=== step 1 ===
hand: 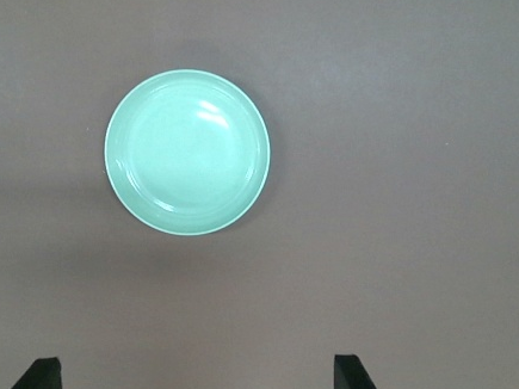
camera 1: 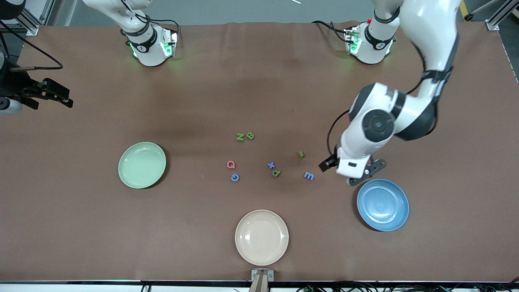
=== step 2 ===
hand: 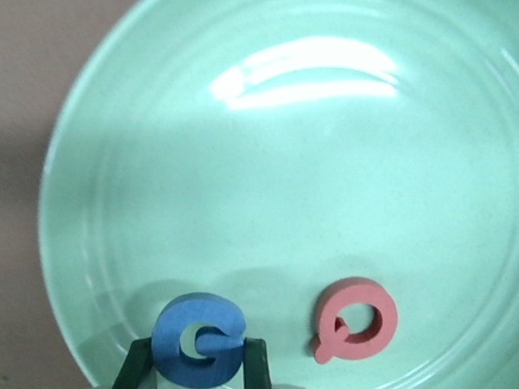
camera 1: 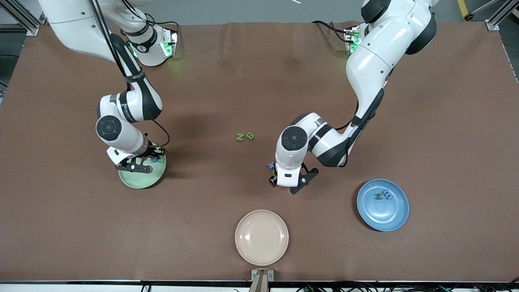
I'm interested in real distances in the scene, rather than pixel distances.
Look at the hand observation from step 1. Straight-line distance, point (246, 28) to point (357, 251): 30.9 centimetres.
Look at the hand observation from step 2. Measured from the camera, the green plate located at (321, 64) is 16.6 centimetres away.
